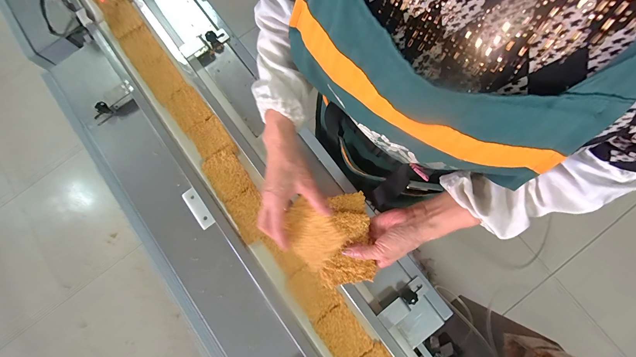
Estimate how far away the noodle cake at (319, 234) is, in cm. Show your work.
Opposite edges: (289, 207), (335, 254)
Actual size ≈ 9.4 cm
Size in the image = √((335 − 289)² + (254 − 207)²) = 66 px
Focal length ≈ 270 px
Depth = focal length × actual size ÷ size in the image = 270 × 9.4 ÷ 66 = 38.5 cm
